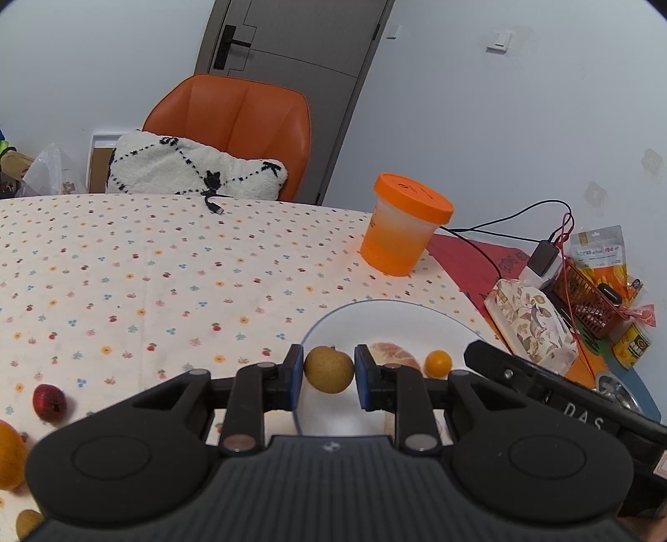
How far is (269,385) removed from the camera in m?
0.102

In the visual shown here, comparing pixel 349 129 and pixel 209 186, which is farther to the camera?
pixel 349 129

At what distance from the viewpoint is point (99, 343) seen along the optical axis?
17.8 cm

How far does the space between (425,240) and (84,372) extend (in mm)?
370

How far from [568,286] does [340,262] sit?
0.550 m

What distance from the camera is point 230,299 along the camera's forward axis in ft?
0.862

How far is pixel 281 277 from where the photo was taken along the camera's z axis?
12.28 inches

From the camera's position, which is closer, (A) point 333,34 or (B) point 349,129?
(A) point 333,34

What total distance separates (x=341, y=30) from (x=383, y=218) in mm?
1483

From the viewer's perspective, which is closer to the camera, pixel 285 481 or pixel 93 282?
pixel 285 481

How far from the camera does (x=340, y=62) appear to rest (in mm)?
1345

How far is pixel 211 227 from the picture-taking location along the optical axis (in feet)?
1.137

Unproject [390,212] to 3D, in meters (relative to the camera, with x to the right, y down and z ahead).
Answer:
(0.067, -0.076, 0.346)

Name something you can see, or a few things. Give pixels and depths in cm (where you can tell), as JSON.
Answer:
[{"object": "orange-lidded translucent plastic tub", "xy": [402, 225], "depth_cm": 34.7}, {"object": "small dark-red fruit", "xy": [50, 402]}, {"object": "orange citrus fruit", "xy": [8, 455]}, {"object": "black cable plug", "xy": [215, 207]}, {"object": "small tan fruit", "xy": [27, 523]}]

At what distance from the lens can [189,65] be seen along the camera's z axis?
108.9cm

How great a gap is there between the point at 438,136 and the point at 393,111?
1.124ft

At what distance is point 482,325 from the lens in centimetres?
34.6

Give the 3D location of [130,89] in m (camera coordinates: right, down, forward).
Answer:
(-0.946, -0.891, 1.030)
